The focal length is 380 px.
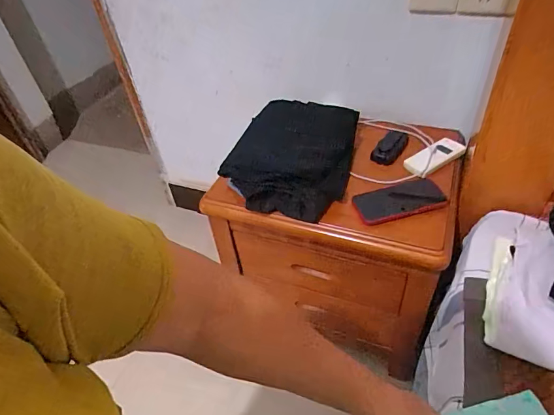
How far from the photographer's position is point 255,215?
75.1 cm

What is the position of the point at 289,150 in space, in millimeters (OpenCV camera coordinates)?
(25, -109, 733)

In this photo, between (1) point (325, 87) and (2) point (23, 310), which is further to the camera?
(1) point (325, 87)

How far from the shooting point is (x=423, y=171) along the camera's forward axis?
2.451 feet

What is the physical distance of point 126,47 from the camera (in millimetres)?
1285

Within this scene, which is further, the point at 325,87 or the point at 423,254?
the point at 325,87

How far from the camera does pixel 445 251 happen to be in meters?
0.62

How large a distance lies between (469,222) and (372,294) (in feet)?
0.78

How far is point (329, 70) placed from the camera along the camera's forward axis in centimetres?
90.2

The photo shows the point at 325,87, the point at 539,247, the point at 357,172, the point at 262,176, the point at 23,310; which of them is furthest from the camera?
the point at 325,87

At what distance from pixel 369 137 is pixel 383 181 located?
167 millimetres

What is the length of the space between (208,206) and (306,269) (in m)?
0.25

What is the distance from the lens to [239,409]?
0.50 meters

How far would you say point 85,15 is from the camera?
1148mm

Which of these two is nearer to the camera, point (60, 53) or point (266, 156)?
point (266, 156)

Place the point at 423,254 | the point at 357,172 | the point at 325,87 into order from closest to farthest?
the point at 423,254, the point at 357,172, the point at 325,87

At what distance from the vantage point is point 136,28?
1.22 metres

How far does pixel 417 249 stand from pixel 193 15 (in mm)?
846

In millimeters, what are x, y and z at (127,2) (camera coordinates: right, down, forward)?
(-459, -632, 1184)

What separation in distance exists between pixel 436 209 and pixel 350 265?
19.4 cm

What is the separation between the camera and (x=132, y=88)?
4.025ft

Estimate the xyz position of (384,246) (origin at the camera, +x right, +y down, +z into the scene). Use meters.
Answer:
(0.188, 0.068, 0.670)

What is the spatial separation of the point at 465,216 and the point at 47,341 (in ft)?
2.38
